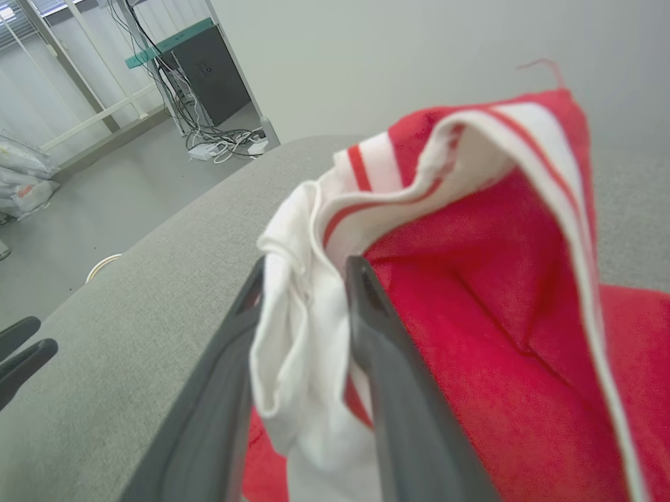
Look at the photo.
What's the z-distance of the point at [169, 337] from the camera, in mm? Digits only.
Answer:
238
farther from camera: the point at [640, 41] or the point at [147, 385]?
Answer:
point at [640, 41]
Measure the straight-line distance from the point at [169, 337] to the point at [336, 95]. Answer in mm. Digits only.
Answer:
679
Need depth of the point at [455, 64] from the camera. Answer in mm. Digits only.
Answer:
559
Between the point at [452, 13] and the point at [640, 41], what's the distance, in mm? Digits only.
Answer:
239
